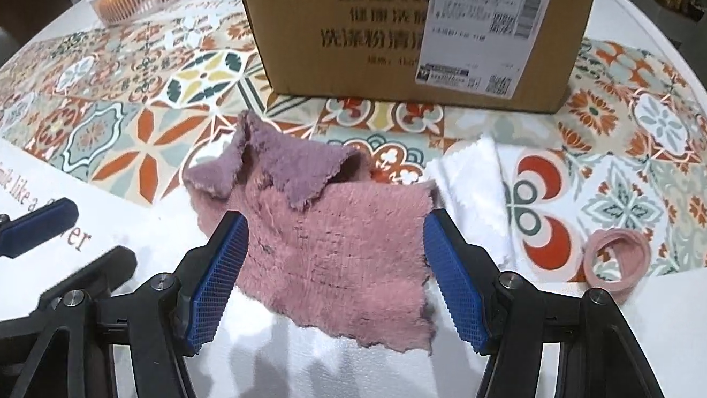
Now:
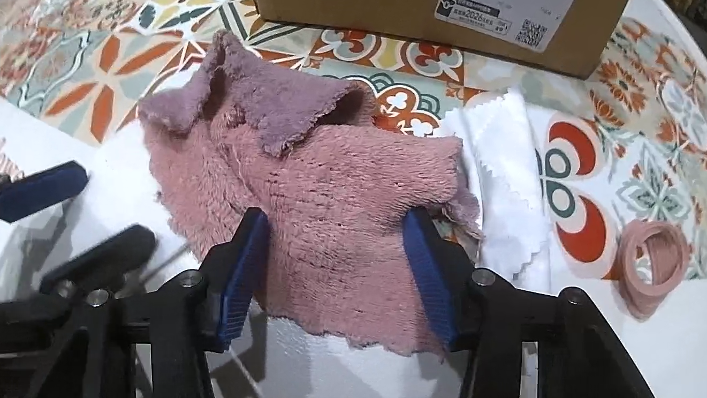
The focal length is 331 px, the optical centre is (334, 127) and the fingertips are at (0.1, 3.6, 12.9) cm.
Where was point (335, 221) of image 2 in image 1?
[345, 252]
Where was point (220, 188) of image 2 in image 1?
[255, 236]
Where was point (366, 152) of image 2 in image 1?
[366, 201]
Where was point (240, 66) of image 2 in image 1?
[263, 141]
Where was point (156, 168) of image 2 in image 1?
[203, 224]
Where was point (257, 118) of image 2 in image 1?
[282, 183]
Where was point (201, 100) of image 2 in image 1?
[236, 171]
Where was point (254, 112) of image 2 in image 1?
[279, 177]
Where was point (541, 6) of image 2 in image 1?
[503, 61]
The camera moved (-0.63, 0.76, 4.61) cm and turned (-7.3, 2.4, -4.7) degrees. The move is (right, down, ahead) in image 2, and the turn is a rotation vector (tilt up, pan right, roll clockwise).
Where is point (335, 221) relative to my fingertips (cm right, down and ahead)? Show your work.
In image 1: (345, 252)
Lens distortion: too large to triangulate
Depth ≈ 11.0 cm
Right of the camera = (x − centre x) × depth ÷ focal length = (335 − 334) × 11.0 ÷ 331 = 0.0 cm
Down from the camera = (y − centre y) × depth ÷ focal length = (221 − 127) × 11.0 ÷ 331 = 3.1 cm
Offset = (right, down, depth) − fingertips = (0.0, 3.1, 11.0) − (0.1, 3.6, 12.9) = (-0.1, -0.5, -1.9) cm
If I closed now, would that point be between the fingertips? yes
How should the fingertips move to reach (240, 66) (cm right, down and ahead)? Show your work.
In image 1: (263, 141)
Lens distortion: too large to triangulate
Depth ≈ 15.1 cm
Right of the camera ≈ -4.5 cm
Down from the camera ≈ -2.9 cm
Offset = (right, down, depth) − fingertips = (-4.5, -2.9, 15.1) − (0.1, 3.6, 12.9) = (-4.6, -6.5, 2.2) cm
If I closed now, would that point be between the fingertips? no
